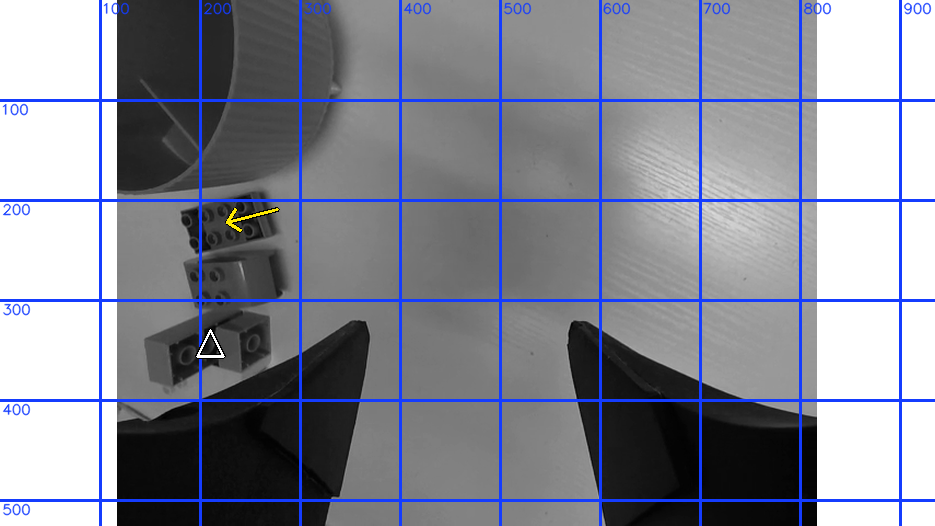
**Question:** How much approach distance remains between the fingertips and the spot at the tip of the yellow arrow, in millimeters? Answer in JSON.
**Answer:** {"answer_mm": 132}

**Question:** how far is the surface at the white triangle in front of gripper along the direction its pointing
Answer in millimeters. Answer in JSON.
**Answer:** {"answer_mm": 78}

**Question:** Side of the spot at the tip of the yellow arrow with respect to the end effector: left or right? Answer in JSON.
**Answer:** {"answer": "left"}

